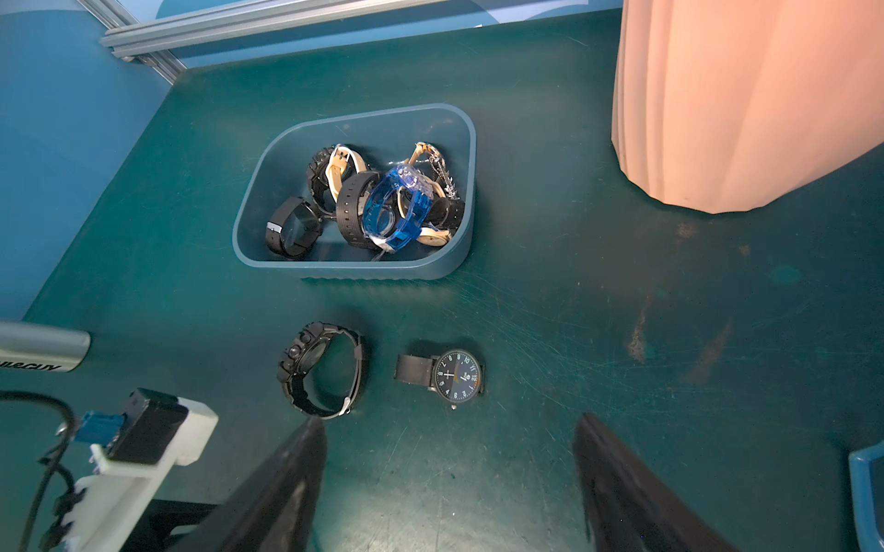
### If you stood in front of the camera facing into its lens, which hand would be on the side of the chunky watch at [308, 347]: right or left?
right

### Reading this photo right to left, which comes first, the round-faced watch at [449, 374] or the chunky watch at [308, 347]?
the round-faced watch

